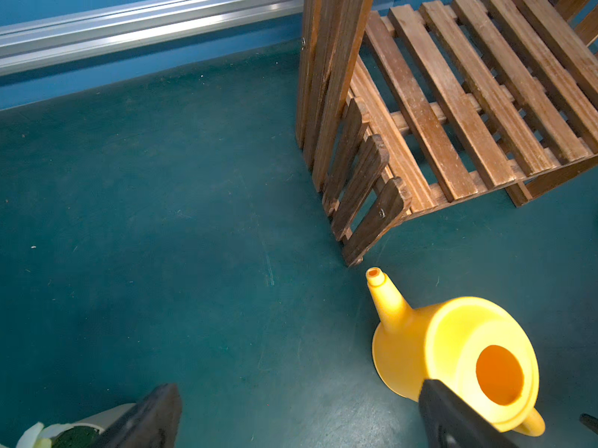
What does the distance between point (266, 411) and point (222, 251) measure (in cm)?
17.9

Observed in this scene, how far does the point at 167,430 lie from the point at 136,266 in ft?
0.907

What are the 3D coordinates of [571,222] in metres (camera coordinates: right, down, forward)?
(0.414, -0.002, 0.378)

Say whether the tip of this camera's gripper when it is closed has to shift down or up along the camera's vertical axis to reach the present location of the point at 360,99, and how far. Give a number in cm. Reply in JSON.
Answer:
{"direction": "up", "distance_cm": 14.6}

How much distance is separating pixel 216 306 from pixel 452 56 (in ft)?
1.169

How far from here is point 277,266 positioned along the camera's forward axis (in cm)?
31.9

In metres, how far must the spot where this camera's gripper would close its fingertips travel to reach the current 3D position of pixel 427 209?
0.155

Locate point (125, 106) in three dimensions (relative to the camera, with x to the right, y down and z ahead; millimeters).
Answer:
(-254, -161, 378)

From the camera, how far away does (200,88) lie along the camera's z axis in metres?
0.401

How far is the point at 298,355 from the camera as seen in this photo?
0.288m

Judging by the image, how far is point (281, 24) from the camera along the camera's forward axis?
423 mm

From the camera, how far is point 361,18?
0.168 meters

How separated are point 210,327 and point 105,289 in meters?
0.131

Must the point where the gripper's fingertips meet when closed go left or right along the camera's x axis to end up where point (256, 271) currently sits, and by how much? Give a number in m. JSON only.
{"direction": "left", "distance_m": 0.054}

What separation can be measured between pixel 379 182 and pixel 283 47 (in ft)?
1.164

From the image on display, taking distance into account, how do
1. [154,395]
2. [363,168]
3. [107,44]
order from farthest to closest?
[107,44] > [363,168] > [154,395]

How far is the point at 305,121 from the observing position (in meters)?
0.330

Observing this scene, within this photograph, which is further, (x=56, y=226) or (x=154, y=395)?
(x=56, y=226)

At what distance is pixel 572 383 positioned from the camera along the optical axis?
0.303 metres

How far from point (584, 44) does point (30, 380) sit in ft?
2.216

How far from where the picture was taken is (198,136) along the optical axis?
372mm

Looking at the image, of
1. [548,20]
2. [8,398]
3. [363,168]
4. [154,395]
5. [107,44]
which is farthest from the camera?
[107,44]

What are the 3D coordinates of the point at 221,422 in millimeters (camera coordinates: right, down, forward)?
(-84, 200, 261)

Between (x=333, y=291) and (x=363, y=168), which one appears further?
(x=333, y=291)

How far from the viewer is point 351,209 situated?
0.266 meters

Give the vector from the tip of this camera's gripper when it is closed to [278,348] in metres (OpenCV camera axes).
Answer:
(-0.025, 0.082, 0.196)

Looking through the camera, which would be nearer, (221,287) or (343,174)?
(343,174)
